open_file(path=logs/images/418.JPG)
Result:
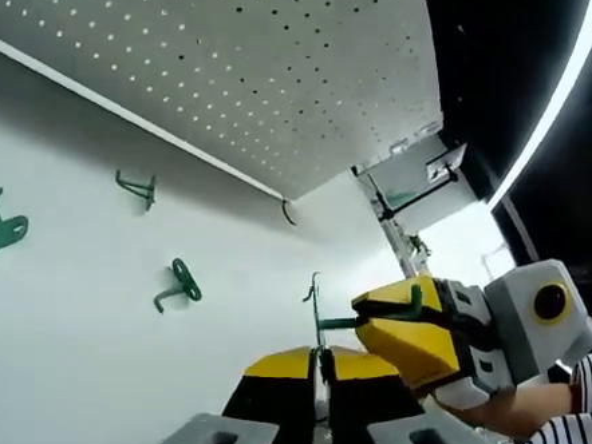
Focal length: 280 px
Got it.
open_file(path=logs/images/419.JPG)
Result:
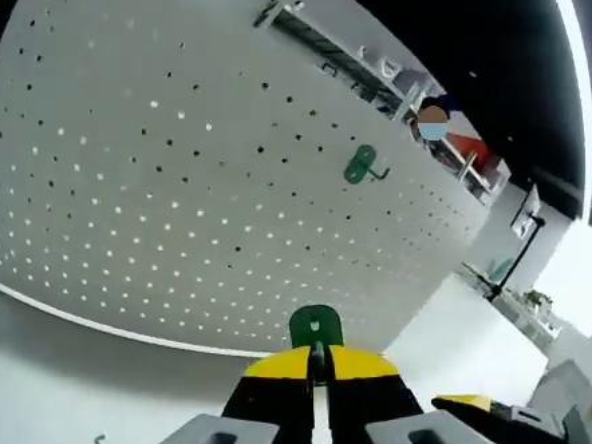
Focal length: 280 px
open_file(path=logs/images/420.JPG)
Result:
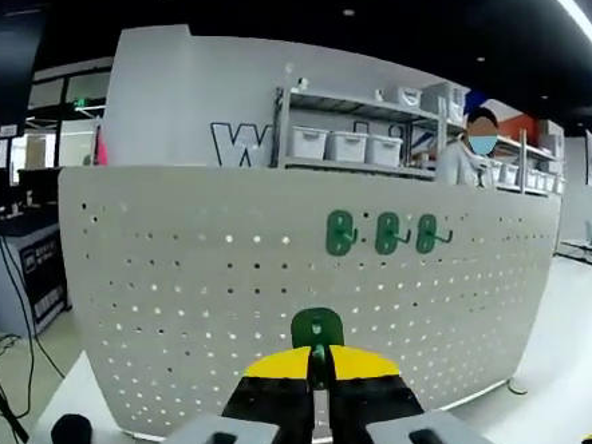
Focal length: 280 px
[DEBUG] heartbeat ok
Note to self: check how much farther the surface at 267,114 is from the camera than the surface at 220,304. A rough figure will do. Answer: Estimated 93 inches.
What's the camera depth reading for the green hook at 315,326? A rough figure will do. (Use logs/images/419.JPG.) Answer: Looks like 5 inches.
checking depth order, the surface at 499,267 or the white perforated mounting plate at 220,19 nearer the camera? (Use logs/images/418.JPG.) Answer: It's the white perforated mounting plate at 220,19.
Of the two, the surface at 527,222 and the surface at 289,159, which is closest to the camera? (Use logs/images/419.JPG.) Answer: Should be the surface at 289,159.
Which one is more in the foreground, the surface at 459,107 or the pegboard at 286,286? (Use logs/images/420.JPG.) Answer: Looks like the pegboard at 286,286.
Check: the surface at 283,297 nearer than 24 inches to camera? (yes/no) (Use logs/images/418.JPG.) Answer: Yes
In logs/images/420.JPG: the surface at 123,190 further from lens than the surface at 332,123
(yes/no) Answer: No
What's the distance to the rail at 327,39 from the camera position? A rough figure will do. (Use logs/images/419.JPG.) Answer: I'd estimate 78 inches.
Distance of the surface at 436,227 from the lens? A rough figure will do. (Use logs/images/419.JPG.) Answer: I'd estimate 15 inches.
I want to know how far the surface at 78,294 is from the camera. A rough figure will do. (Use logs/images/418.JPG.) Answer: That's 6 inches.
